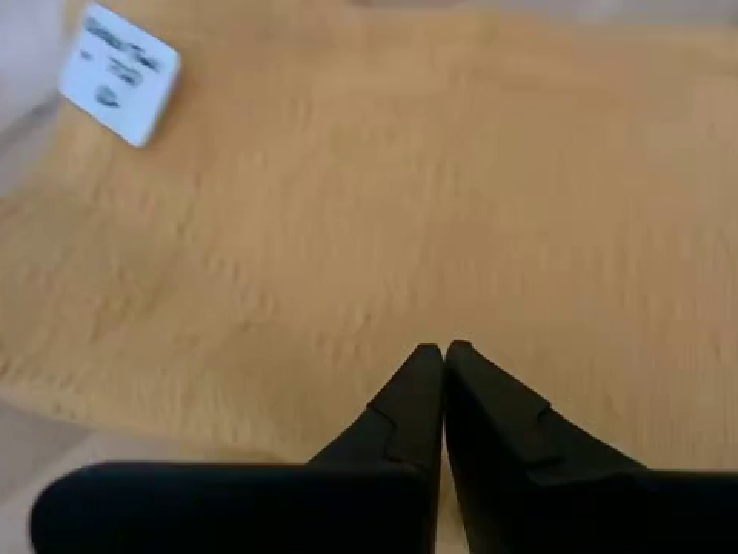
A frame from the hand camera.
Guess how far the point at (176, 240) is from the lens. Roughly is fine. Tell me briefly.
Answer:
186 mm or so.
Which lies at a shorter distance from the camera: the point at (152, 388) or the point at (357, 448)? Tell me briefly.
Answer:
The nearer one is the point at (357, 448).
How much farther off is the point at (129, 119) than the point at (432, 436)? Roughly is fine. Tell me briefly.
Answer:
Looks like 129 mm.
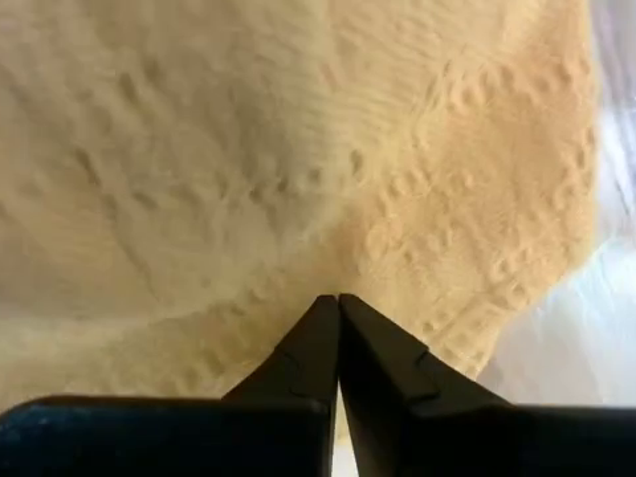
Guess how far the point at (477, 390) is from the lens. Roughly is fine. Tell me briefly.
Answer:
62 mm or so.
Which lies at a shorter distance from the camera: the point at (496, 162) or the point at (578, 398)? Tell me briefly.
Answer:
The nearer one is the point at (496, 162).
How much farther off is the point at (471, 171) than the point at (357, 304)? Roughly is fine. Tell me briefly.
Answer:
Looks like 69 mm.
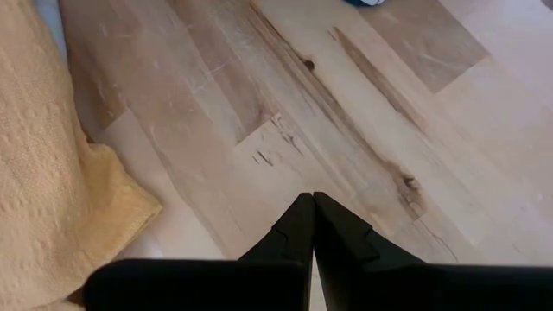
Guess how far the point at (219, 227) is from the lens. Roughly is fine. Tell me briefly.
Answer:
204 mm or so.
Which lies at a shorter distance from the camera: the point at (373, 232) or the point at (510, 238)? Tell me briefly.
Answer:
The nearer one is the point at (373, 232).
